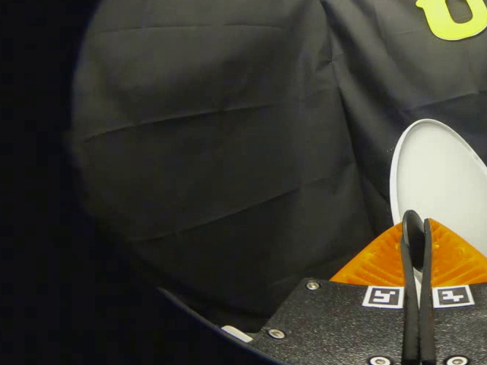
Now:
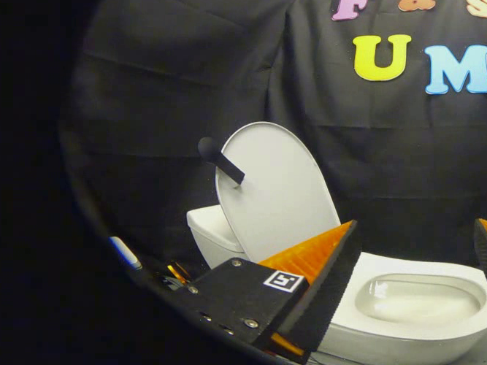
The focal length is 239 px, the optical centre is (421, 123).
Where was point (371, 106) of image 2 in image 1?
[469, 68]
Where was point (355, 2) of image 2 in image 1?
out of view
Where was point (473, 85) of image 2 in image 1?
out of view
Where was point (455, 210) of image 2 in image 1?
out of view
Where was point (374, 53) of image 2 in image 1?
[448, 10]
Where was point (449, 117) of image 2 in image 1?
out of view
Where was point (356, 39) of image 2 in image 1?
[419, 2]
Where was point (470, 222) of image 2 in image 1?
out of view
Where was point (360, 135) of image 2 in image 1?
[472, 105]
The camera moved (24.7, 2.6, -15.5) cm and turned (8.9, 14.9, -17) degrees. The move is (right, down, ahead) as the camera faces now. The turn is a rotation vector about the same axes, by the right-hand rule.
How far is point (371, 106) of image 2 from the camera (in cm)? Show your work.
Same point in image 1: (469, 68)
Lens distortion: too large to triangulate
Estimated depth ≈ 115.1 cm
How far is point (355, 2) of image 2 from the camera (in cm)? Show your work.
Same point in image 1: out of view, so can't triangulate
Estimated depth ≈ 121.5 cm
